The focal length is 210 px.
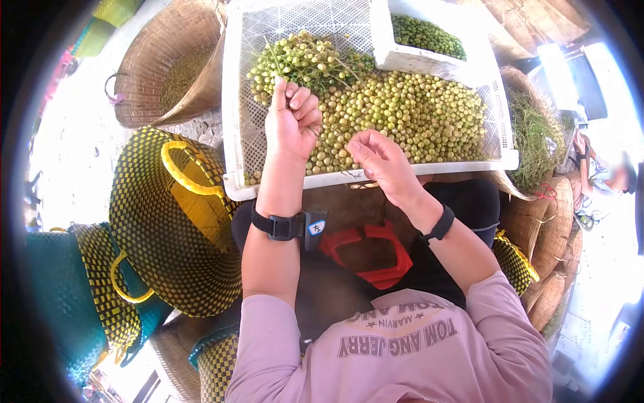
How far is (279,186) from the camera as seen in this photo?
0.876ft

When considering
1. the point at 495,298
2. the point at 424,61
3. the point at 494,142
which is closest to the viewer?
the point at 495,298

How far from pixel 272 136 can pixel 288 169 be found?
0.051 metres

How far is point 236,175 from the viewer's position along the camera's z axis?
40.1 cm

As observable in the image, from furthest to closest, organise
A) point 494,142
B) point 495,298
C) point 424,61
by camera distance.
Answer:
point 494,142
point 424,61
point 495,298

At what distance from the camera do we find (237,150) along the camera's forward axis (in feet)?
1.347

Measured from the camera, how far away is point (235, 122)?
0.399m

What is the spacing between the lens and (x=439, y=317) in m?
0.219

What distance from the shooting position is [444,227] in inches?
10.74

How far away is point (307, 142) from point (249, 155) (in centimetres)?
22.8

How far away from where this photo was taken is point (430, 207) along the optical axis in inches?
10.92

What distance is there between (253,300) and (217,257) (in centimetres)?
75.9

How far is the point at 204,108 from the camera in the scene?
0.581m

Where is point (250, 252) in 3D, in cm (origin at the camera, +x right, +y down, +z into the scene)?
(-13.7, 6.7, 29.4)

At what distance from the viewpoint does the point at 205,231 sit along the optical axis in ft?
2.838

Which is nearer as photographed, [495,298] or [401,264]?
[495,298]

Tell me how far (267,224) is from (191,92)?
48.9 cm

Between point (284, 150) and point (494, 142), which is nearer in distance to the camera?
point (284, 150)

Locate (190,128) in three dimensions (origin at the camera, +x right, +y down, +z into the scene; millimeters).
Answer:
(-790, -431, 826)

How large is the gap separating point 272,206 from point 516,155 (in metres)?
0.698

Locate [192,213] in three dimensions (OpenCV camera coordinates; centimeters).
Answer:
(-73.2, 2.1, 84.6)

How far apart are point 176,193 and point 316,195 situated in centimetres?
74.1

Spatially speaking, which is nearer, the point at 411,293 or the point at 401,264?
the point at 411,293
